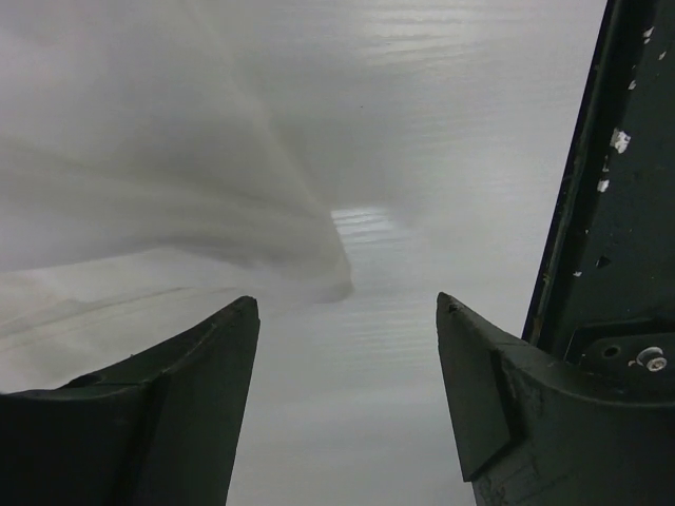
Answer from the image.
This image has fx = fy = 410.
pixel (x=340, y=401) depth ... 0.231m
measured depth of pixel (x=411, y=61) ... 0.139m
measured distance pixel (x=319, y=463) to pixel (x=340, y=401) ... 0.062m
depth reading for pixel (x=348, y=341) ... 0.207m
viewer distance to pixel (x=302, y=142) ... 0.152m
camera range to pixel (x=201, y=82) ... 0.139m
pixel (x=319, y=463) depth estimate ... 0.262m
